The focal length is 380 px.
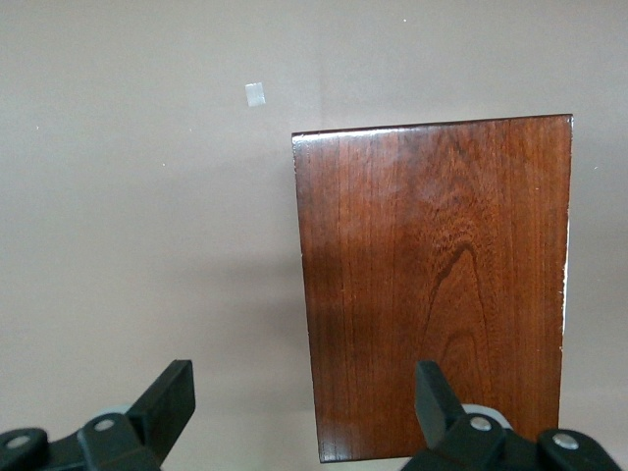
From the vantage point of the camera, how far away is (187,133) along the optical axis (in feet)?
1.78

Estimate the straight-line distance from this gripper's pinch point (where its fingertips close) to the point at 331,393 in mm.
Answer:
245

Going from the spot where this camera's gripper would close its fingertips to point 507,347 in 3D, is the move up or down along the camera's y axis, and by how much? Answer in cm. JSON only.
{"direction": "down", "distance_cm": 4.7}

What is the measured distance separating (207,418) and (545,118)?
627 millimetres

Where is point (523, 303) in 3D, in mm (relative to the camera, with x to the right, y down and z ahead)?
(203, 63, 372)

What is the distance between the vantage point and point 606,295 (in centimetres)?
59.2

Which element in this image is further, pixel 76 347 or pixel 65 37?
pixel 76 347

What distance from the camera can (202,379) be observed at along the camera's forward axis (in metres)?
0.61

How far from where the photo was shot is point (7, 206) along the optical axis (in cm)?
55.9

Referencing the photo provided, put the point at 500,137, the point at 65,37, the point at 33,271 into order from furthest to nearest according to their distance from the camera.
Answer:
the point at 33,271
the point at 65,37
the point at 500,137

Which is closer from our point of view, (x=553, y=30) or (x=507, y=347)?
(x=507, y=347)

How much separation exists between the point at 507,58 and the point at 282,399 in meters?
0.61

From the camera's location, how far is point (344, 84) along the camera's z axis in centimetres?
53.2

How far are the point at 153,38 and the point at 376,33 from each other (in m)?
0.31

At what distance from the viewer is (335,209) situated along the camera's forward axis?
0.35 metres

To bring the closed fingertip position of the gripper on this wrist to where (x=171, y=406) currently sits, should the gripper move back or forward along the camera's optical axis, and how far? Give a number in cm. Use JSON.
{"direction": "back", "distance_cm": 3.2}

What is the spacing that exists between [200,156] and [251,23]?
195 mm

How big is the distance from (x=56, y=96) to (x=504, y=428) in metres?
0.65

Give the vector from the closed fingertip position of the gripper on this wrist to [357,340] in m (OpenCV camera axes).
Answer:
(0.051, 0.037, 0.213)

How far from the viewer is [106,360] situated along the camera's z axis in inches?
23.77

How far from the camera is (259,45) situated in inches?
20.53

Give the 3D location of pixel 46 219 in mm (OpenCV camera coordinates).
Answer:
(-404, -31, 563)

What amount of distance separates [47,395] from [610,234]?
3.035 feet

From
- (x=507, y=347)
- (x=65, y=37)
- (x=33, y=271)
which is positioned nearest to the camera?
(x=507, y=347)

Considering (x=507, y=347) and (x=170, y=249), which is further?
(x=170, y=249)

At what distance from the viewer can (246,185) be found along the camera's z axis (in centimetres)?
55.6

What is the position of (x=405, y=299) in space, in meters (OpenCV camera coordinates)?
(0.086, 0.058, 0.370)
